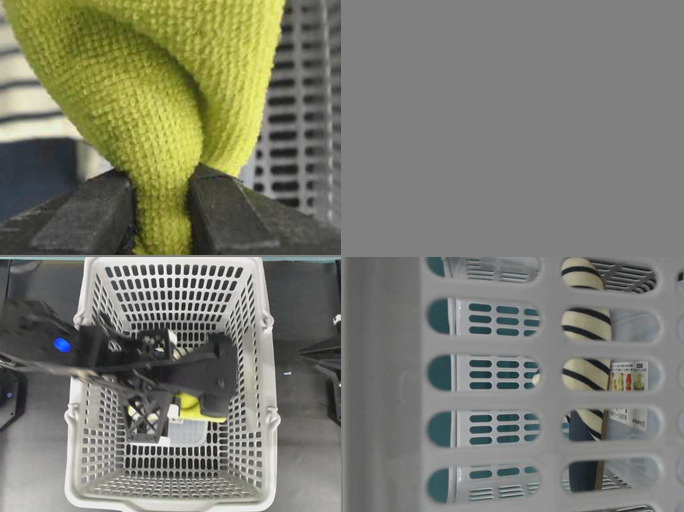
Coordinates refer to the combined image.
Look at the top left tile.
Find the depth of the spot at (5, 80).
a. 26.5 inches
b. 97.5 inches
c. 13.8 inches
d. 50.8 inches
c
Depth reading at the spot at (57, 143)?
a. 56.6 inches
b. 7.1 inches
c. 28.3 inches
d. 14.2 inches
d
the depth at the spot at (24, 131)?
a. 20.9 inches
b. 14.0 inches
b
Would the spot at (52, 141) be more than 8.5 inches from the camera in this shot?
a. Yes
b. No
a
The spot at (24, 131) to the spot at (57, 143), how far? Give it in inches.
0.8 inches
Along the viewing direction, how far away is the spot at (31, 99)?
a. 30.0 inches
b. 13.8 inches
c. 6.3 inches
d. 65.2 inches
b
